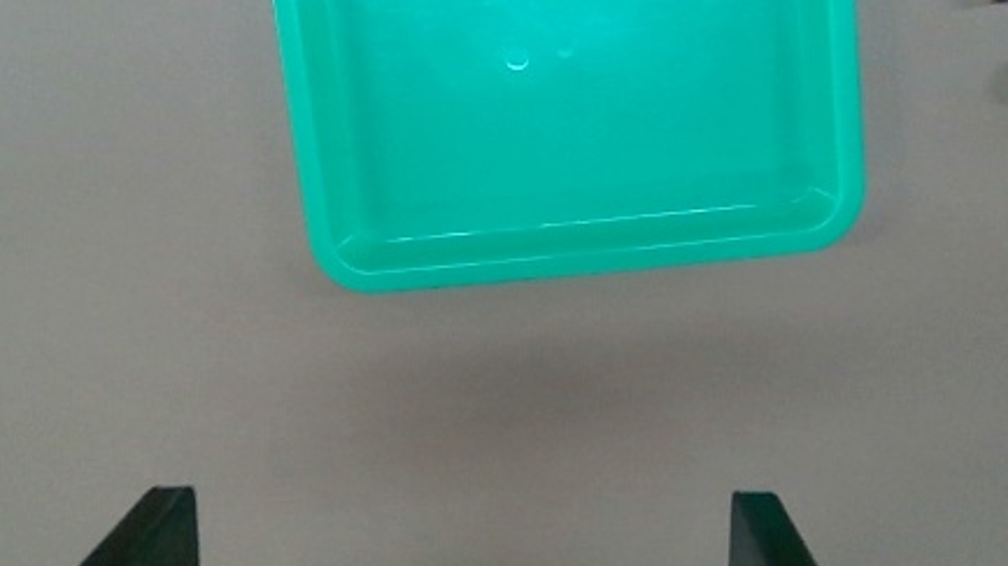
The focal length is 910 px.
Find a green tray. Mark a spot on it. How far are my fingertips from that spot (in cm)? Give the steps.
Where the fingertips would meet: at (467, 509), depth ≈ 16.4 cm
Green tray: at (566, 31), depth ≈ 54.7 cm
Forward = object depth - fingertip depth = 54.7 - 16.4 = 38.3 cm
Right of the fingertips ≈ 3.6 cm
Down from the fingertips ≈ -14.5 cm
Straight-line distance = sqrt(forward^2 + right^2 + down^2) = sqrt(38.3^2 + 3.6^2 + (-14.5)^2) = 41.1 cm
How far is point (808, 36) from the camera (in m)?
0.534
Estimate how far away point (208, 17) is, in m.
0.557
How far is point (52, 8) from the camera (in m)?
0.560
